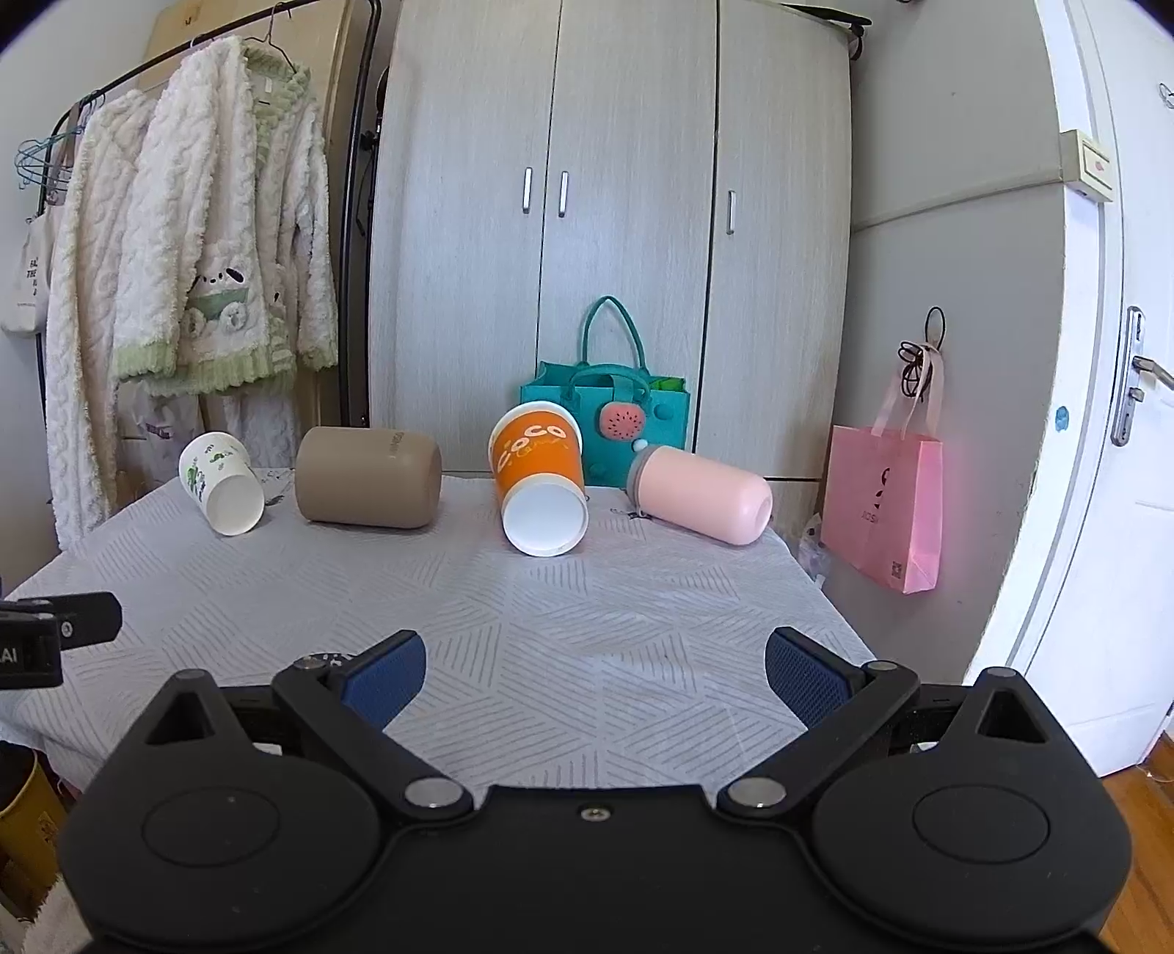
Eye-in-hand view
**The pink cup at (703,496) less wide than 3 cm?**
No.

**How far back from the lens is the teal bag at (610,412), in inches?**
36.3 in.

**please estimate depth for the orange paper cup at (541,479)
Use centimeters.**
37.1 cm.

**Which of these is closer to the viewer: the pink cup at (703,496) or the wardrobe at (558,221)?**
The pink cup.

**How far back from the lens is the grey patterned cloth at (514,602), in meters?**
0.328 m.

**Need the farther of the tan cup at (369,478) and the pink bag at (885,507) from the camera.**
The pink bag.

